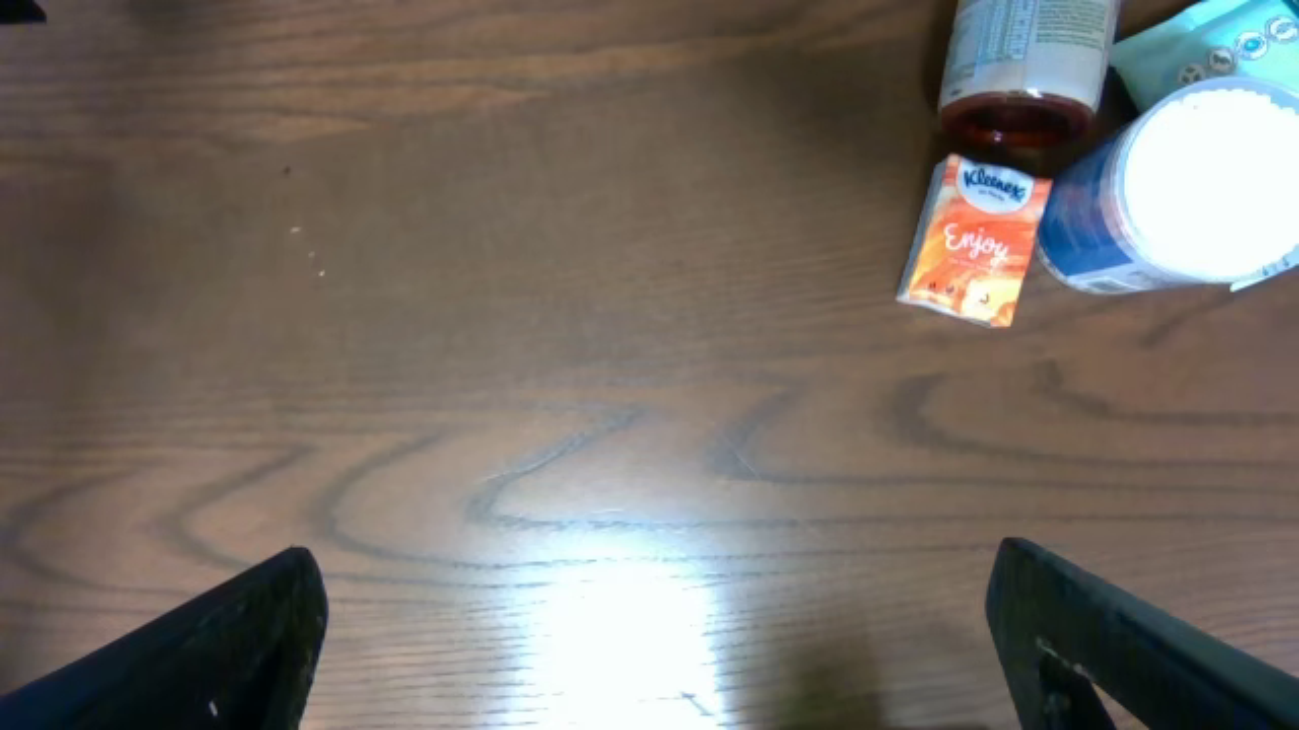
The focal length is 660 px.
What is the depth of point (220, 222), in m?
0.387
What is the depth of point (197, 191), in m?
0.389
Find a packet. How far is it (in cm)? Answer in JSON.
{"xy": [985, 203], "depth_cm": 31.0}
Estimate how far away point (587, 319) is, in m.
0.364
